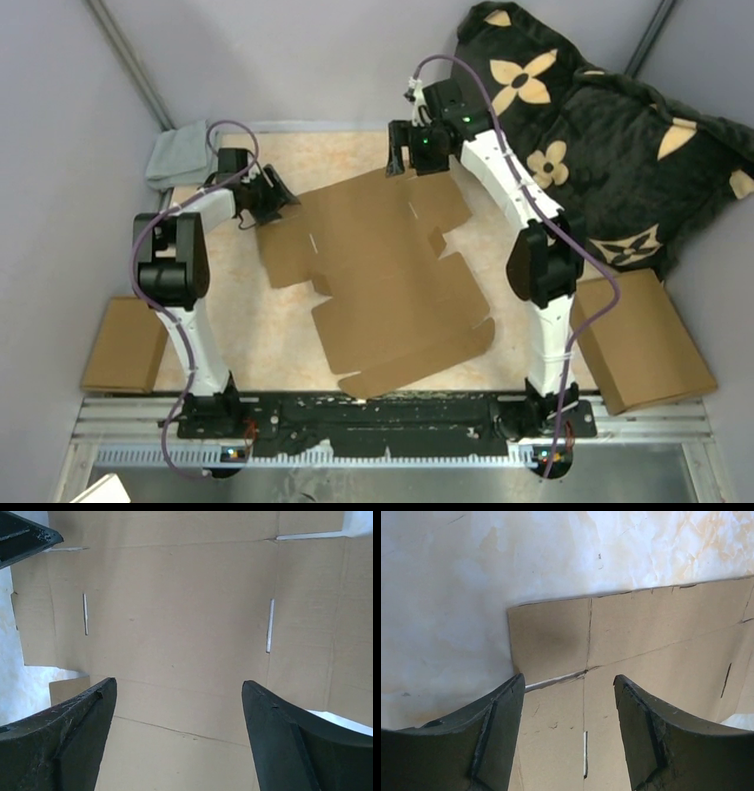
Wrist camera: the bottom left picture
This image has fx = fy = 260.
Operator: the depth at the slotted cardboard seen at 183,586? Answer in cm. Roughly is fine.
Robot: I'd estimate 31 cm.
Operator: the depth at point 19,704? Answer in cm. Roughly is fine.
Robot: I'd estimate 48 cm.
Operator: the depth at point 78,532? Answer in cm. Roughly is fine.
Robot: I'd estimate 35 cm.
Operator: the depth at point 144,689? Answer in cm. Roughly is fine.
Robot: I'd estimate 37 cm.
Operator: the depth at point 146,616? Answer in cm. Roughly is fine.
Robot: I'd estimate 34 cm.
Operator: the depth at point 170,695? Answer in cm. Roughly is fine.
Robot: I'd estimate 35 cm.
